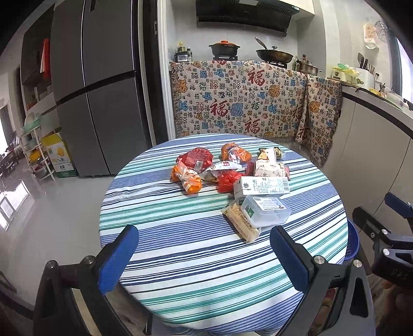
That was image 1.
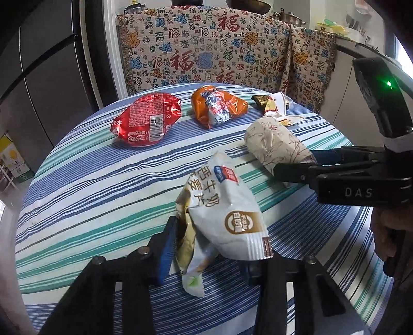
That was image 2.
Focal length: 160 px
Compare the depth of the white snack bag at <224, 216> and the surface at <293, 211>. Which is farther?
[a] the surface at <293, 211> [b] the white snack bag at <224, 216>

a

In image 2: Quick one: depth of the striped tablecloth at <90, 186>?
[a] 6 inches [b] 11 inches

a

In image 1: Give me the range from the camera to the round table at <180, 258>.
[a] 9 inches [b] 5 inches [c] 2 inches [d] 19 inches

a

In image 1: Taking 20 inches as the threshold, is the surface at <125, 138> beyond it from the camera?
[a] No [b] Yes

b

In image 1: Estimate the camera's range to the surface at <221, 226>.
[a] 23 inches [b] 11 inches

b

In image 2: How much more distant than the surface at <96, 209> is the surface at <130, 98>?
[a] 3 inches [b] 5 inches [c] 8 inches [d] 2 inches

c

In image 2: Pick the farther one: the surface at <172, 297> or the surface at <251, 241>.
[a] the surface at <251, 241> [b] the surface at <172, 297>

b

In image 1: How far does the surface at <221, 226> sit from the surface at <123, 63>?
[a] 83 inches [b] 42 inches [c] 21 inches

b

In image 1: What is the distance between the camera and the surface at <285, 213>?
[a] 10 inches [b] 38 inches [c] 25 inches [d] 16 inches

a

